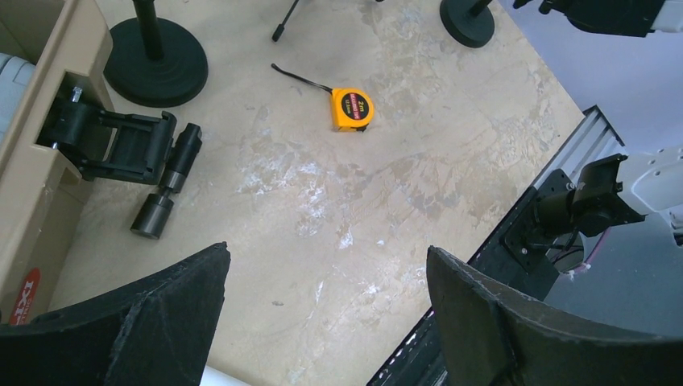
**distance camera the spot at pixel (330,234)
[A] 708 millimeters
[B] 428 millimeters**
B

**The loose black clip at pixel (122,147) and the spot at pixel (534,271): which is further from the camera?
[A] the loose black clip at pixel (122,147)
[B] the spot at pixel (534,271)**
B

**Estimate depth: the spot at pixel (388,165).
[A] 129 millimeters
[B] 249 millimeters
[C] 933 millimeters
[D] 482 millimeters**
D

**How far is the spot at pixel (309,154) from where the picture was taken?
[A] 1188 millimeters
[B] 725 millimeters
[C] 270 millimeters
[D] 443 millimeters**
D

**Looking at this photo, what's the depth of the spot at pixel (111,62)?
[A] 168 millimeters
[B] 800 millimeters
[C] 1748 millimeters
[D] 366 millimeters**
D

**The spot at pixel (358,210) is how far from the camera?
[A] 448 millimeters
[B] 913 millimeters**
A

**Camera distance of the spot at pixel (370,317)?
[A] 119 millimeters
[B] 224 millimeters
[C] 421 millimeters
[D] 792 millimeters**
C

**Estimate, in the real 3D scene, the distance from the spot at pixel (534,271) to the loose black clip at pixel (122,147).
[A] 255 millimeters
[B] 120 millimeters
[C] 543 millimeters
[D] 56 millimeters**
C

